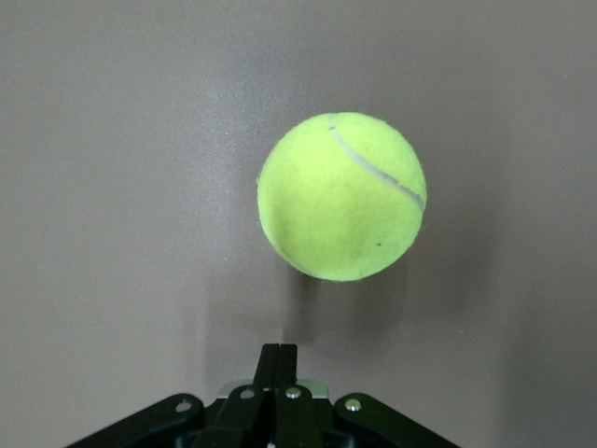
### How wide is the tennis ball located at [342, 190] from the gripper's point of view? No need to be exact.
6cm

